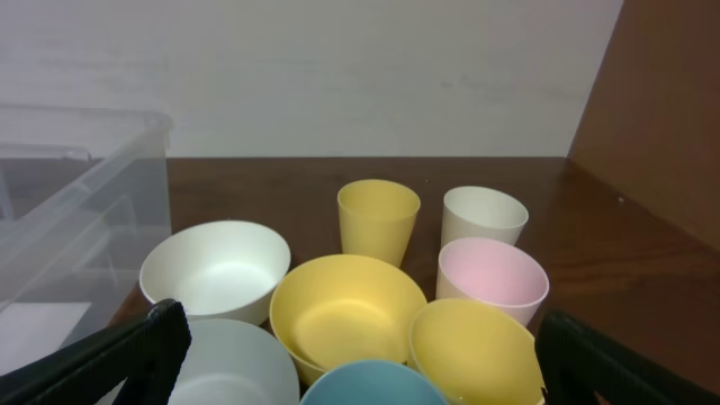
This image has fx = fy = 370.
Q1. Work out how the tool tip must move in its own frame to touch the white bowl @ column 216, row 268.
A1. 13.9 cm to the left / 13.7 cm down / 22.4 cm forward

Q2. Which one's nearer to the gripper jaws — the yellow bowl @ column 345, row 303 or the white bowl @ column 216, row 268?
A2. the yellow bowl

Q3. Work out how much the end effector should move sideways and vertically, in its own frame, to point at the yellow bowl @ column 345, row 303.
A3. 1.1 cm to the left / 15.2 cm down

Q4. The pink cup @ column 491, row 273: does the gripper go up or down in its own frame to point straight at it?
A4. down

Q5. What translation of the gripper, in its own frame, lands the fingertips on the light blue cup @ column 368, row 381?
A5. 0.6 cm to the right / 9.7 cm down / 6.5 cm forward

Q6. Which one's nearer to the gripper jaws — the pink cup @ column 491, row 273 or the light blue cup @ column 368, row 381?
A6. the light blue cup

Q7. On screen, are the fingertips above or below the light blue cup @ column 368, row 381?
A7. above

